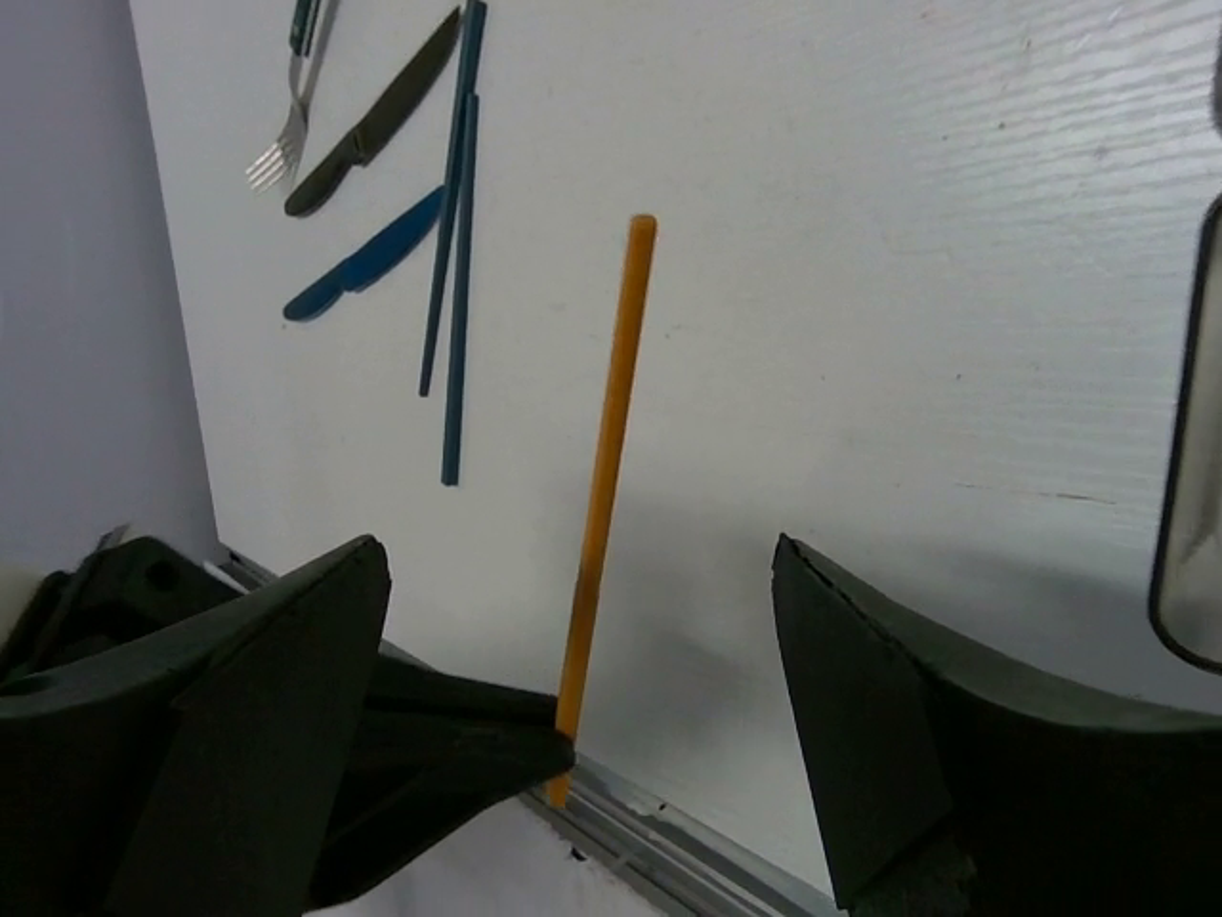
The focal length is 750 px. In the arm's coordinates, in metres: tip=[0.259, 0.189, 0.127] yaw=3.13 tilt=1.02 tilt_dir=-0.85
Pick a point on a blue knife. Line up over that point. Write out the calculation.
Blue knife: at (371, 262)
Where the gripper would land: (866, 475)
Offset right in the picture ≈ -0.298 m
Offset up in the picture ≈ 0.075 m
Picture right, in the arm's axes = (cos(yaw), sin(yaw)) = (cos(3.13), sin(3.13)) = (-1.000, 0.012)
Picture up, in the arm's axes = (-sin(yaw), cos(yaw)) = (-0.012, -1.000)
Move = offset right · picture right + offset up · picture up = -0.298 · (-1.000, 0.012) + 0.075 · (-0.012, -1.000) = (0.297, -0.079) m
New position = tip + move = (0.259, 0.189) + (0.297, -0.079) = (0.556, 0.110) m
Distance to move = √(0.297² + (-0.079)²) = 0.307 m
Lined up already (within 0.02 m)? 0.307 ≥ 0.02, so no
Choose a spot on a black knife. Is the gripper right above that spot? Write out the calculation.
Black knife: at (405, 94)
Where the gripper would land: (866, 475)
Offset right in the picture ≈ -0.248 m
Offset up in the picture ≈ 0.151 m
Picture right, in the arm's axes = (cos(yaw), sin(yaw)) = (cos(3.13), sin(3.13)) = (-1.000, 0.012)
Picture up, in the arm's axes = (-sin(yaw), cos(yaw)) = (-0.012, -1.000)
Move = offset right · picture right + offset up · picture up = -0.248 · (-1.000, 0.012) + 0.151 · (-0.012, -1.000) = (0.246, -0.154) m
New position = tip + move = (0.259, 0.189) + (0.246, -0.154) = (0.505, 0.035) m
Distance to move = √(0.246² + (-0.154)²) = 0.290 m
Lined up (within 0.02 m)? 0.290 ≥ 0.02, so no
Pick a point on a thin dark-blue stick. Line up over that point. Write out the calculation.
Thin dark-blue stick: at (472, 39)
Where the gripper would land: (866, 475)
Offset right in the picture ≈ -0.187 m
Offset up in the picture ≈ 0.162 m
Picture right, in the arm's axes = (cos(yaw), sin(yaw)) = (cos(3.13), sin(3.13)) = (-1.000, 0.012)
Picture up, in the arm's axes = (-sin(yaw), cos(yaw)) = (-0.012, -1.000)
Move = offset right · picture right + offset up · picture up = -0.187 · (-1.000, 0.012) + 0.162 · (-0.012, -1.000) = (0.185, -0.164) m
New position = tip + move = (0.259, 0.189) + (0.185, -0.164) = (0.444, 0.025) m
Distance to move = √(0.185² + (-0.164)²) = 0.247 m
Lined up already (within 0.02 m)? 0.247 ≥ 0.02, so no
